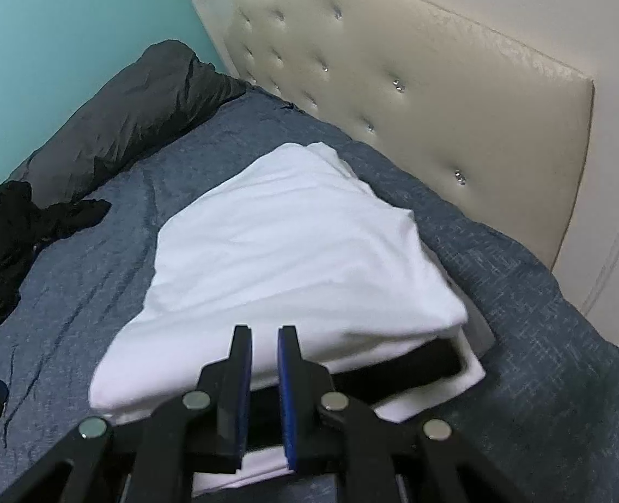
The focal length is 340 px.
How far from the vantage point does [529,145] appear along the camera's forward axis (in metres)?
0.255

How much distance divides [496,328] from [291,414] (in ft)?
0.893

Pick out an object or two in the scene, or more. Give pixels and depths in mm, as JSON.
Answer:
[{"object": "white garment", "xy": [292, 259], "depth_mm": 224}, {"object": "black clothes", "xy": [19, 231], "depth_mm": 723}, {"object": "grey pillow", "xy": [134, 111], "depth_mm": 812}]

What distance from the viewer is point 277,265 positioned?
0.735 feet

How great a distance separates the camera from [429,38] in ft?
0.925

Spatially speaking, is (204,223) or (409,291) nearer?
(409,291)

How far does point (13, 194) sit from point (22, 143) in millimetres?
252

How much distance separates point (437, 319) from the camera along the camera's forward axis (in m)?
0.164

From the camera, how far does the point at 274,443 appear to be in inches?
7.94

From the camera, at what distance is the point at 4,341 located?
0.529 meters

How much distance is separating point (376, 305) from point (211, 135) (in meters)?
0.788

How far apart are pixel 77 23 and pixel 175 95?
1.685 ft

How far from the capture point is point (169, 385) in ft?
0.530

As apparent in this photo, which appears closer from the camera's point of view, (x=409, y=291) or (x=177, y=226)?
(x=409, y=291)

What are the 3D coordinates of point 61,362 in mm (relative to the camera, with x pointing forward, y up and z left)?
(450, -201, 431)

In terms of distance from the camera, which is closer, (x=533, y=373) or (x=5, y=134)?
(x=533, y=373)

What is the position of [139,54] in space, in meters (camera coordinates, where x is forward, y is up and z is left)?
(0.909, 0.691, 0.566)

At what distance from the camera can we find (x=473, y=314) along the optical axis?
0.250m
